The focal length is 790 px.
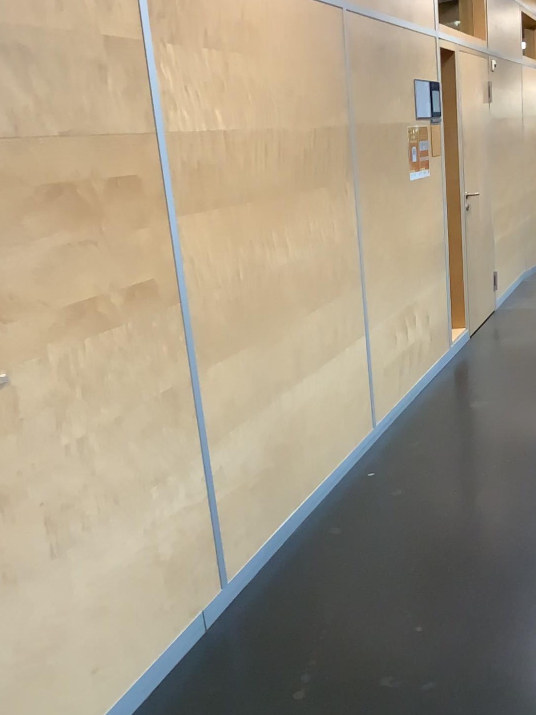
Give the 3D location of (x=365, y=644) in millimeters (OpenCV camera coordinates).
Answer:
(293, 862, 2372)

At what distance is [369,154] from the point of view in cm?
399

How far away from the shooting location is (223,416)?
2687 millimetres

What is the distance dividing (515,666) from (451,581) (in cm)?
49

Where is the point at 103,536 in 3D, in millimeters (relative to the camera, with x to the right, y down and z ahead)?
(-437, 476, 2096)

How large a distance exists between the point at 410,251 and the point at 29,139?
3107mm

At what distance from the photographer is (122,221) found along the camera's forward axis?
2.16 meters

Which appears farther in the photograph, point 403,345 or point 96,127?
point 403,345

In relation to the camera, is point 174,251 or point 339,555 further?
point 339,555

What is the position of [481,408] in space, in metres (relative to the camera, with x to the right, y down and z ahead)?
(1.15, 0.28, 4.28)

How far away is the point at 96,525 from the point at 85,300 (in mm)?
587

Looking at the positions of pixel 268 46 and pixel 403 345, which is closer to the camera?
pixel 268 46

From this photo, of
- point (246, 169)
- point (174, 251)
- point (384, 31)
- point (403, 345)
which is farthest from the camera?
point (403, 345)

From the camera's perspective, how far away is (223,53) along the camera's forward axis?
8.72ft

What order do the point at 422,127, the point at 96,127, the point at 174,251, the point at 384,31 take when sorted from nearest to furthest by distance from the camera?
the point at 96,127 → the point at 174,251 → the point at 384,31 → the point at 422,127

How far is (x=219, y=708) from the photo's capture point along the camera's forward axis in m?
2.15

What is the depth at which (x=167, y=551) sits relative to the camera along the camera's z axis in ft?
7.84

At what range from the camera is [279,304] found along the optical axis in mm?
3060

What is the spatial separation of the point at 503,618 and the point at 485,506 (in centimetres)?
81

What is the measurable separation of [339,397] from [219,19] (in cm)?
171

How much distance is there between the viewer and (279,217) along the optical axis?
3050 millimetres

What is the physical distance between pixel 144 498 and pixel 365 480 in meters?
1.55

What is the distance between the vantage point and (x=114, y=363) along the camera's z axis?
7.01 ft
